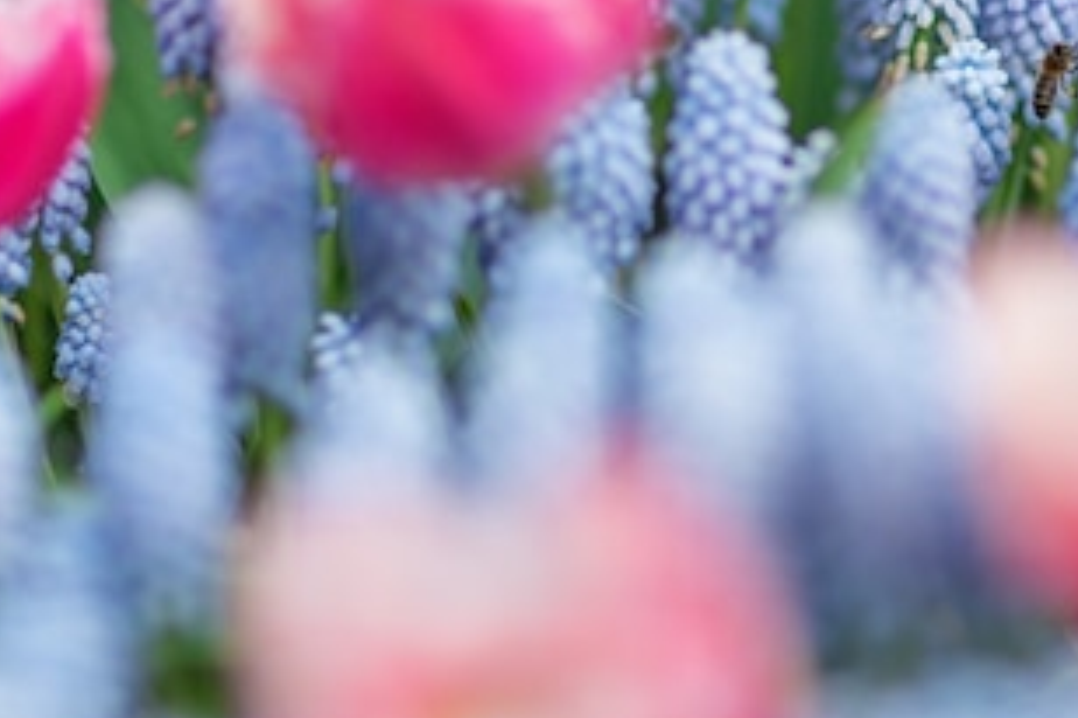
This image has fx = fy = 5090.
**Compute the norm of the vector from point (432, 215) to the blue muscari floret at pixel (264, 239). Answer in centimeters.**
2.8 cm

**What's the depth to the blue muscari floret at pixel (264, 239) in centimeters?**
83.4 cm

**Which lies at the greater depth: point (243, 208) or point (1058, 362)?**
point (243, 208)

